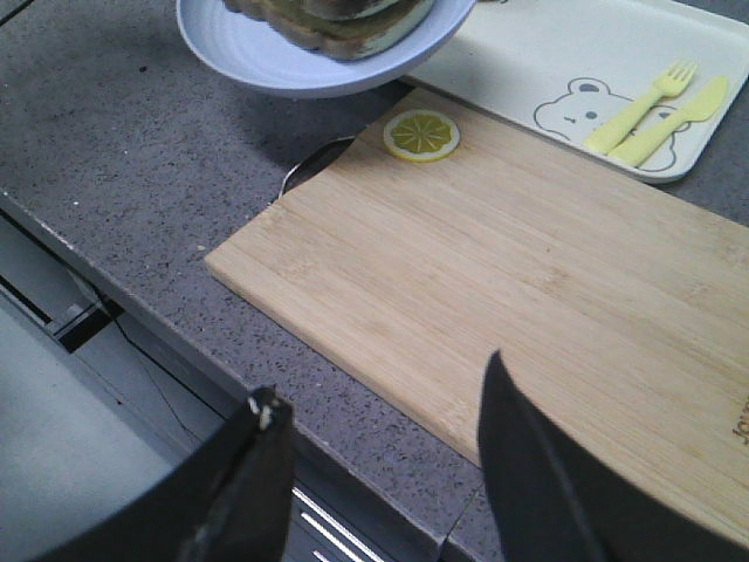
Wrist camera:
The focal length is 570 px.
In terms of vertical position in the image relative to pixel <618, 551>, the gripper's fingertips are further up.
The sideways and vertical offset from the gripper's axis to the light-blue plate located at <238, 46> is 105 millimetres left and 74 millimetres up.
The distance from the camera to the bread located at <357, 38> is 409 millimetres.
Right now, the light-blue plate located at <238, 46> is 388 millimetres from the gripper tips.
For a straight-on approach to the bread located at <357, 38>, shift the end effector 15 millimetres left and 79 millimetres up.
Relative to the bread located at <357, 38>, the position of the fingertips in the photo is lower.
